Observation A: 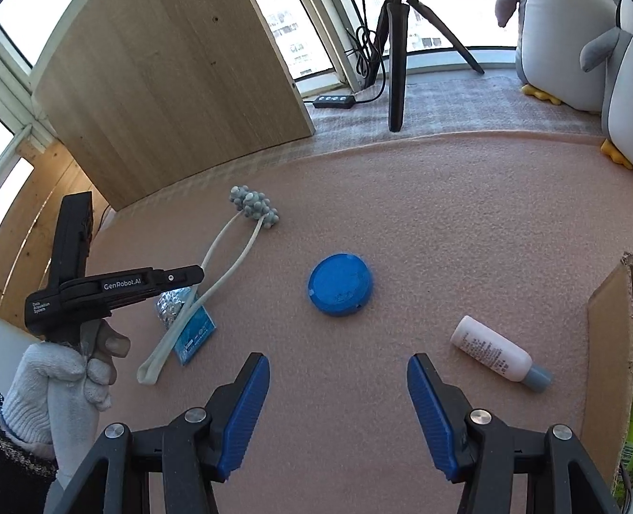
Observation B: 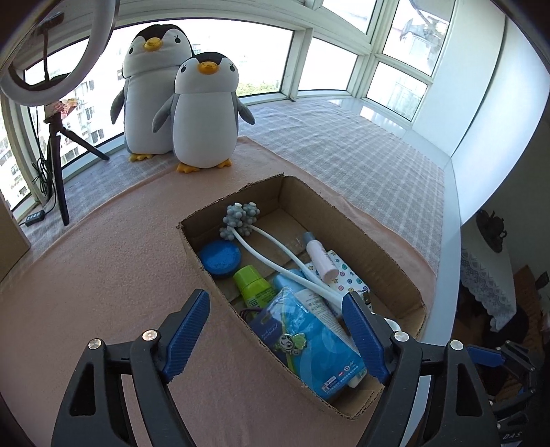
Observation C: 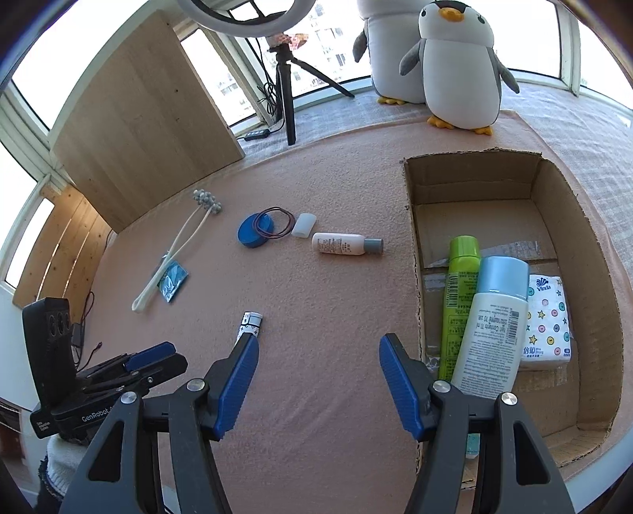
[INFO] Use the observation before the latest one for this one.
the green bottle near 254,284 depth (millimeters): 215
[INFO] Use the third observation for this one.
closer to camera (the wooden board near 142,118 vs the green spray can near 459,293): green spray can
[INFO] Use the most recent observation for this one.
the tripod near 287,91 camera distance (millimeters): 341
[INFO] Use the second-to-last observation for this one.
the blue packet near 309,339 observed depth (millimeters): 174
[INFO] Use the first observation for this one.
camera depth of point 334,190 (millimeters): 294
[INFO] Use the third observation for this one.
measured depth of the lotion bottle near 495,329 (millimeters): 126
